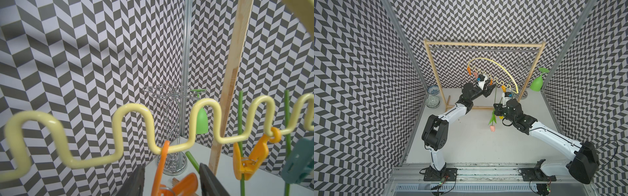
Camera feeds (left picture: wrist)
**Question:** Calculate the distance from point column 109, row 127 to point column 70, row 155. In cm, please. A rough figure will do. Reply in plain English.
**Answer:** The distance separating point column 109, row 127 and point column 70, row 155 is roughly 31 cm.

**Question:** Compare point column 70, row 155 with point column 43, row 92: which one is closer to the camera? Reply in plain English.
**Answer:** In the depth comparison of point column 70, row 155 and point column 43, row 92, the closer one is point column 70, row 155.

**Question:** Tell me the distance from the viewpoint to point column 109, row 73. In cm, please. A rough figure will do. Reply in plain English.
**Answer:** The image puts point column 109, row 73 at a depth of 32 cm.

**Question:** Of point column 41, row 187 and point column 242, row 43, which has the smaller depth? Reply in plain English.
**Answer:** When point column 41, row 187 and point column 242, row 43 are compared by distance to the camera, the closer is point column 242, row 43.

